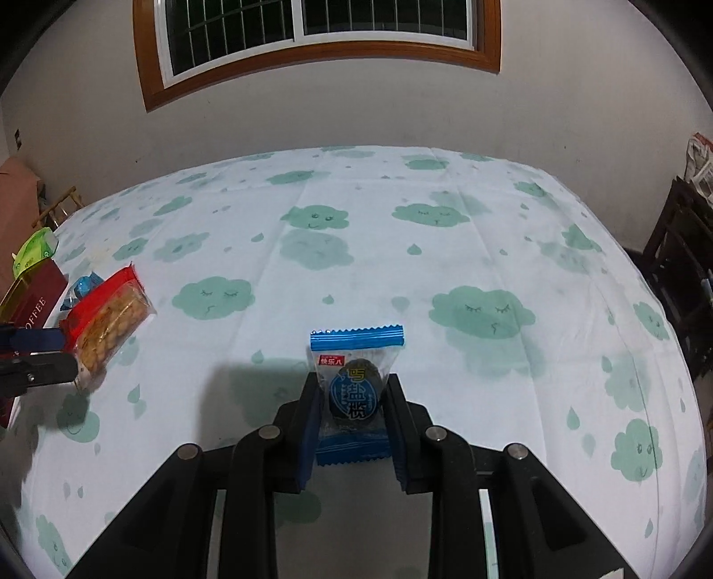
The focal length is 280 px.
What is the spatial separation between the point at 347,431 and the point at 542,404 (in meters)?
0.106

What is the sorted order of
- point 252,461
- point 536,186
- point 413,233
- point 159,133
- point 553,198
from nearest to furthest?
1. point 252,461
2. point 413,233
3. point 553,198
4. point 536,186
5. point 159,133

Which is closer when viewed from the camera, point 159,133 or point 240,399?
point 240,399

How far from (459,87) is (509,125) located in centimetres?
25.7

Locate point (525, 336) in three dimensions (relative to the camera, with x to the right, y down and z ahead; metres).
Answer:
(0.109, 0.018, 0.145)

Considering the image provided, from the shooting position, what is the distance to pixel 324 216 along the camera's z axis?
0.243 metres

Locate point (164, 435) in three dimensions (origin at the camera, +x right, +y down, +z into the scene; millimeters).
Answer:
(-102, 70, 113)

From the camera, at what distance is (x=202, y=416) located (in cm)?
12.2

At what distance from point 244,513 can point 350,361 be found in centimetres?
7.6

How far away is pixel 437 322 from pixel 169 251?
0.255 meters

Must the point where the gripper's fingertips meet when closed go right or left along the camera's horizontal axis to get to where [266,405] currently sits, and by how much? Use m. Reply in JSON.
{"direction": "left", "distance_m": 0.044}

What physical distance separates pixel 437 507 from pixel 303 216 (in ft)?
0.805

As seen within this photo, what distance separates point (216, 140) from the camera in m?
0.934

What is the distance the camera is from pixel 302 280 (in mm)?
186

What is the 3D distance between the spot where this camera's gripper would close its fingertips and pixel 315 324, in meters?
0.046

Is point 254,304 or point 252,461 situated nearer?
point 252,461

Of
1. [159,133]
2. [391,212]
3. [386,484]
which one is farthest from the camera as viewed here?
[159,133]

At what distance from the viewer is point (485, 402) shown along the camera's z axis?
0.121m

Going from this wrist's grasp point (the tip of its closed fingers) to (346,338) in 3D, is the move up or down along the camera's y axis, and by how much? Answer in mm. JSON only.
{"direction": "up", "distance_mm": 23}

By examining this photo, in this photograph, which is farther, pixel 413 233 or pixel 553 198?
pixel 553 198

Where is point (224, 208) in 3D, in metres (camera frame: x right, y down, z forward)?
(-0.145, -0.114, 0.276)

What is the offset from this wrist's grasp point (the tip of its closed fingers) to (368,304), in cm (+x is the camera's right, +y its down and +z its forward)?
(1.0, -3.8, 3.9)

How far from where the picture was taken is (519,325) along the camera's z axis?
0.150m

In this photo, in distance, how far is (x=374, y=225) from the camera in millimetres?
229

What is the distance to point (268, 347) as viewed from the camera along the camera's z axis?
150mm

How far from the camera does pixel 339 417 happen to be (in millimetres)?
101
